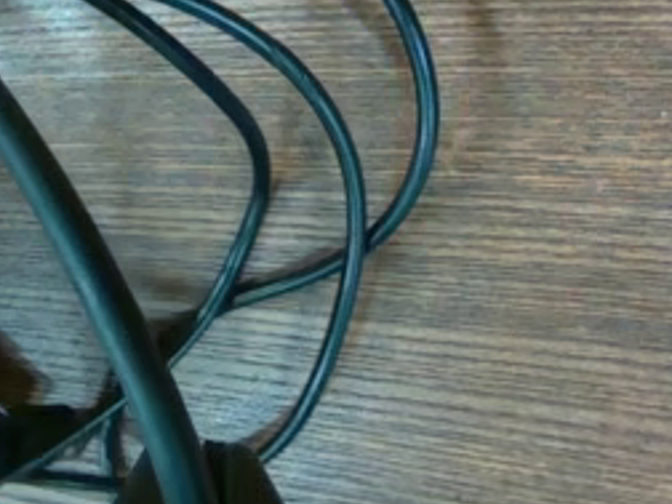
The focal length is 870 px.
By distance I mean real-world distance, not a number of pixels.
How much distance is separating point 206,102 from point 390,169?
0.037 metres

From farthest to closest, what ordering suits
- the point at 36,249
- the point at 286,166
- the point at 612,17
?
the point at 36,249 > the point at 286,166 > the point at 612,17

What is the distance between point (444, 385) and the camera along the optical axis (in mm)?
170

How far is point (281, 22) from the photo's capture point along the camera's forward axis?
155 millimetres

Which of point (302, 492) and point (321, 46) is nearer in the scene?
point (321, 46)

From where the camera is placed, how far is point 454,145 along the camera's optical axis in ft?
0.506

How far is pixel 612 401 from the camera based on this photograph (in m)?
0.162

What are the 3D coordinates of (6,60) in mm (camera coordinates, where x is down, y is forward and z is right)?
(-40, 172, -69)

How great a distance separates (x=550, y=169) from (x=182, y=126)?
6.8cm

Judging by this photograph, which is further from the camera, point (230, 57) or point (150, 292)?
point (150, 292)

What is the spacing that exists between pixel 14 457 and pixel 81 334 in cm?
3.2

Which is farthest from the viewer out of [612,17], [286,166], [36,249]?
[36,249]

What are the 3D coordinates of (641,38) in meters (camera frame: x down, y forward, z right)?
(-0.034, 0.141, 0.047)

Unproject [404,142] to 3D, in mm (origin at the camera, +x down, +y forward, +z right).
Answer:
(-20, 156, 12)

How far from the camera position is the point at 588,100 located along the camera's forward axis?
14.6cm

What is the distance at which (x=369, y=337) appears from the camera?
0.171 metres

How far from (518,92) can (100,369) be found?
0.107 metres

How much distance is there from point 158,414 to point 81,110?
0.113 metres

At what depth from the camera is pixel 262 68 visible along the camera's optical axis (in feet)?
0.519

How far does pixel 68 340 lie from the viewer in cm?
19.1

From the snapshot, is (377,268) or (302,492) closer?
(377,268)

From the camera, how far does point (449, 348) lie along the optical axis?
0.167 meters
